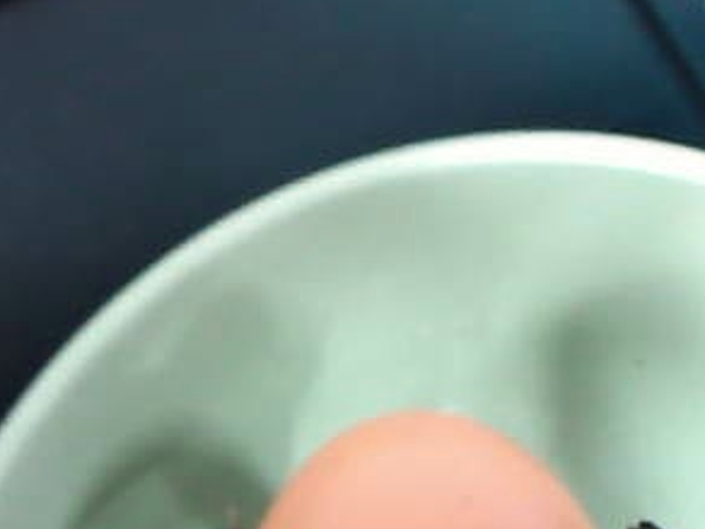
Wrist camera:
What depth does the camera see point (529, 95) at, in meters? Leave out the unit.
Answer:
0.187
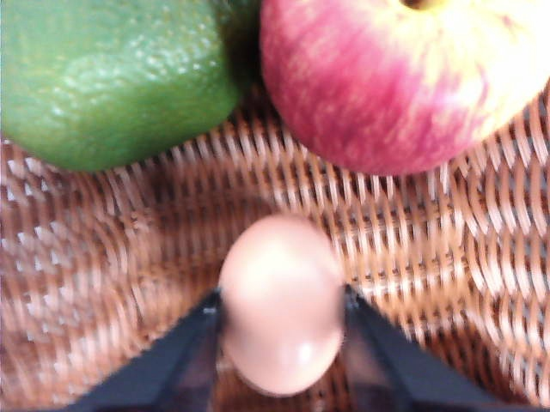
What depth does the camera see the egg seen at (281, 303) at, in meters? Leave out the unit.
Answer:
0.108
